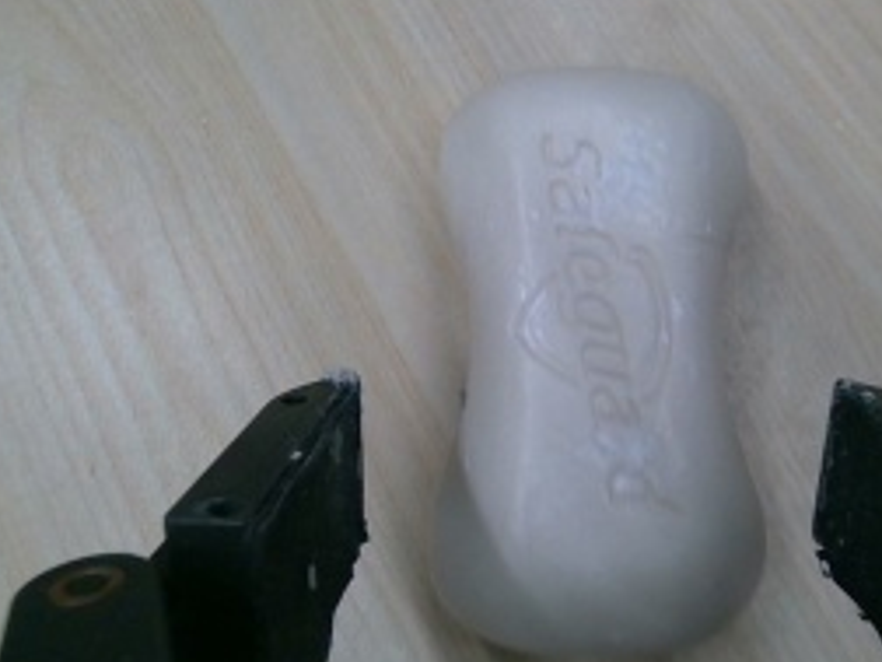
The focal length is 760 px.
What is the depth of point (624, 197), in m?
0.12
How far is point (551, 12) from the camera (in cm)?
15.3
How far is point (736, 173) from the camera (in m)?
0.12
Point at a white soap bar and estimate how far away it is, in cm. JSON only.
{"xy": [596, 520], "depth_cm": 10.8}
